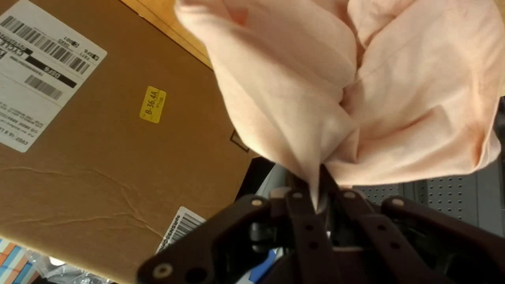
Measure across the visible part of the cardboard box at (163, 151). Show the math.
Real size ≈ 25.9 cm
Edge pixels: (47, 125), (246, 170)
Size in pixels = √((246 − 47)² + (170 − 125)²) = 204 px
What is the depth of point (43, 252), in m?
0.288
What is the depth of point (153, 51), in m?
0.412
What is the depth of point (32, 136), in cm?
30.7
